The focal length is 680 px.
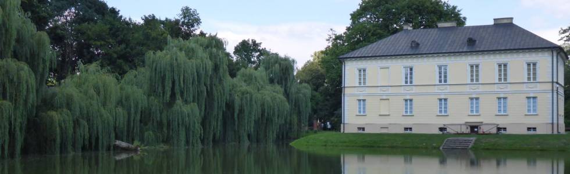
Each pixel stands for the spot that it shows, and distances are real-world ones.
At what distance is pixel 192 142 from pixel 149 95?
12.1ft

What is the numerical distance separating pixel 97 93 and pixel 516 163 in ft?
65.1

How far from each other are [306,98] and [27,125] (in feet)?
97.0

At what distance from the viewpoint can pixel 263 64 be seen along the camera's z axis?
5619 cm

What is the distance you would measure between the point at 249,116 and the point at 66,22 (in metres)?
18.8

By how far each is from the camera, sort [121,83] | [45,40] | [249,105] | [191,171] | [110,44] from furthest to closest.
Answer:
[110,44] → [249,105] → [121,83] → [45,40] → [191,171]

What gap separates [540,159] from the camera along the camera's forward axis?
28.7 m

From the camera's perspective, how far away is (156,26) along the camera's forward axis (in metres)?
62.7

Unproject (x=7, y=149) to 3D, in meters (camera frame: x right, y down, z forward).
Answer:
(-10.76, 2.42, 26.22)

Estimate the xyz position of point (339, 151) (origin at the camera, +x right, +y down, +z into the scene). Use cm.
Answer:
(299, 353, 3719)

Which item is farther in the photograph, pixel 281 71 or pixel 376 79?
pixel 281 71

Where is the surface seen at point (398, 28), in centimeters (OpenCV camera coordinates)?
(963, -500, 5731)

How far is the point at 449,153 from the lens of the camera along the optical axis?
113 ft

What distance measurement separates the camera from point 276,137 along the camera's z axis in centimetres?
5191

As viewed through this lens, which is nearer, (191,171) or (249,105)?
(191,171)

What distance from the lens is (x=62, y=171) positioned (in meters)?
21.3

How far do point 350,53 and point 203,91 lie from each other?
12754 millimetres

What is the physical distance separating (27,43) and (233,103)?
1865 cm

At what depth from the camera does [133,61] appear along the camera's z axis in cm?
5403

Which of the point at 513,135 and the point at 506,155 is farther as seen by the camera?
the point at 513,135

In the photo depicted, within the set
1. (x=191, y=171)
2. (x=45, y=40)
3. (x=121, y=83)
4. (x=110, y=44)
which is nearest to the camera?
(x=191, y=171)

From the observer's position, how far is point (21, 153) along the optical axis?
29.5 metres

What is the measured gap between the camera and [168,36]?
141ft
